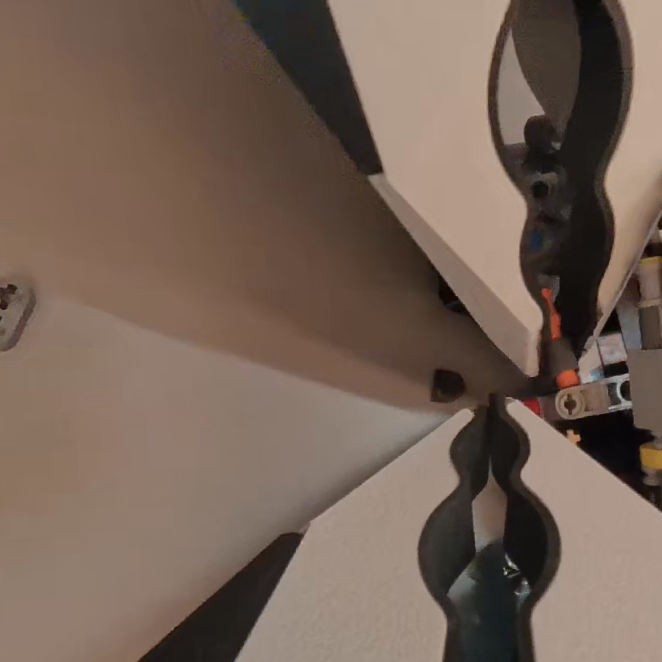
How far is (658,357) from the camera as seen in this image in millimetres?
115

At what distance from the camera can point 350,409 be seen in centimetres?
16.5

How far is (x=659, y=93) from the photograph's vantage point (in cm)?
10.6

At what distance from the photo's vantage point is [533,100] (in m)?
0.192

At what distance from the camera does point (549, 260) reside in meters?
0.145
